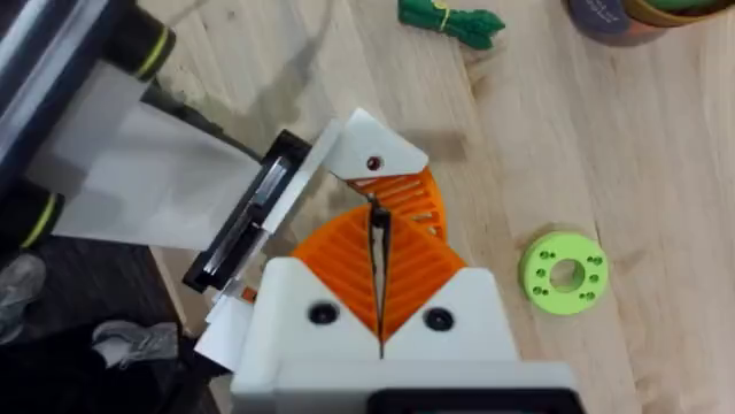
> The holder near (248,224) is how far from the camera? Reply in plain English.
That's 9.1 inches.
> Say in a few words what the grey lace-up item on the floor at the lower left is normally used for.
Wearing on the foot
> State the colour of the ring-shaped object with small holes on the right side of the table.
The ring-shaped object is lime green.
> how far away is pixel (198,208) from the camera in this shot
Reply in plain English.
It's about 7.9 inches away.
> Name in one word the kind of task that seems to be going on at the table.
Manipulation
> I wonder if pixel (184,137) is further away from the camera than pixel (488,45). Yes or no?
no
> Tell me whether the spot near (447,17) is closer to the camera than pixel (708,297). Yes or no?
yes
